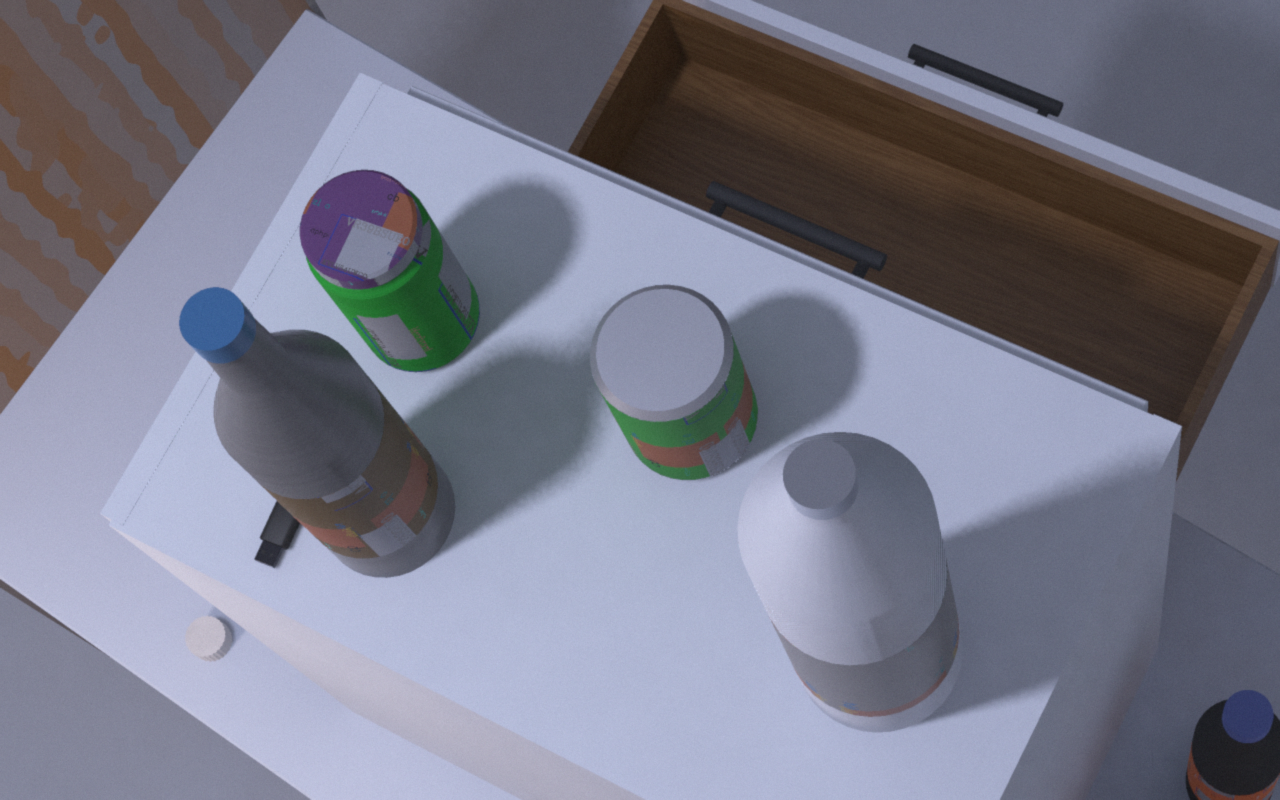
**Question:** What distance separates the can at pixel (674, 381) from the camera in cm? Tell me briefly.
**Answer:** Maybe 127 centimeters.

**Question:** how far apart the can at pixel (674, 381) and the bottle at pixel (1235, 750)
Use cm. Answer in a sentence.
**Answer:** That's roughly 53 centimeters.

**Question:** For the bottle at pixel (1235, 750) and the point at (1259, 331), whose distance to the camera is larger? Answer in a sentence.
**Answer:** The point at (1259, 331) is further away.

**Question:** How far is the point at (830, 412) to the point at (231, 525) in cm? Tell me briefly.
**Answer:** 34 centimeters or so.

